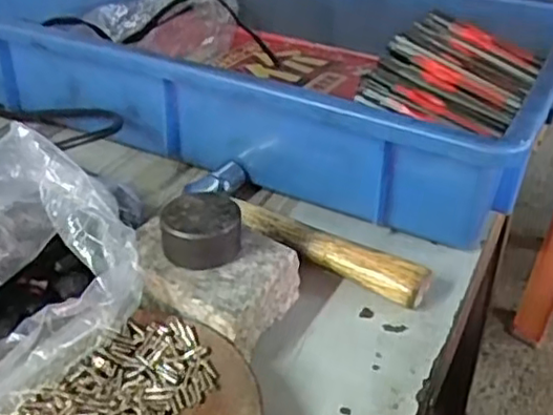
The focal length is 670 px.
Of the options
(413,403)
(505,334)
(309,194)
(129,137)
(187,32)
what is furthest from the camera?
(505,334)

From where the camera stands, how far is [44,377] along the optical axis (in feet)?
0.879

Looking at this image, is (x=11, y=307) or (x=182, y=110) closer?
(x=11, y=307)

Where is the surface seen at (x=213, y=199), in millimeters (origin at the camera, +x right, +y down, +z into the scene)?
(-31, -4, 327)

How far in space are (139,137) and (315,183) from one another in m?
0.135

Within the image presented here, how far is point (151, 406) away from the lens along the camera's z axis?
0.885ft

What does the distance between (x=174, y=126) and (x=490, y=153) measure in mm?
202

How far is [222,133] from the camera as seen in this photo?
1.368 ft

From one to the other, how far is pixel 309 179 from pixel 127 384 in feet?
0.586

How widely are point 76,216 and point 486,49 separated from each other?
1.242 feet

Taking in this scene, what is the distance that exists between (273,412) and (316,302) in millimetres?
75

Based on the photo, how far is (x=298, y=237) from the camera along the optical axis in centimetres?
36.3

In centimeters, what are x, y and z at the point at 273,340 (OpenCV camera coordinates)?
(-0.2, 6.3, 31.9)

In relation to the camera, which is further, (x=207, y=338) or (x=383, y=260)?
(x=383, y=260)

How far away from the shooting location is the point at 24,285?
0.335 m

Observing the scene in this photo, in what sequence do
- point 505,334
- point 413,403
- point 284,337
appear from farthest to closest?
point 505,334 → point 284,337 → point 413,403

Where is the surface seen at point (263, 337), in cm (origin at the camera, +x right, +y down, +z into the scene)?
(-0.6, 6.1, 31.9)

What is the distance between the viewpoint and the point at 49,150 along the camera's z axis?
12.94 inches

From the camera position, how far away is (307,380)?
299 mm

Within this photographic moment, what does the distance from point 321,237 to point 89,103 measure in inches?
8.33

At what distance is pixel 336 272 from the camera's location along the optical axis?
0.354 m

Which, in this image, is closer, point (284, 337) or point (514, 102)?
point (284, 337)

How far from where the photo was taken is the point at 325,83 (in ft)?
1.913
